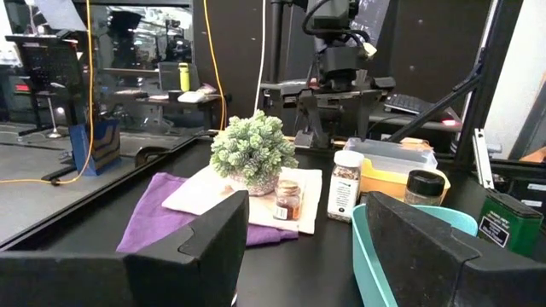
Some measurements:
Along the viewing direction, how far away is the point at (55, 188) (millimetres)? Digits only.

2455

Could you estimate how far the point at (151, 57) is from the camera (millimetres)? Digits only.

3359

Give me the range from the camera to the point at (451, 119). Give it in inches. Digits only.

38.2

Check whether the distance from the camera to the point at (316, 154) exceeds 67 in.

nope

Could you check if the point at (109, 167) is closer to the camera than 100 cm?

nope

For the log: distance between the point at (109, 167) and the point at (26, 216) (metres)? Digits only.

0.939

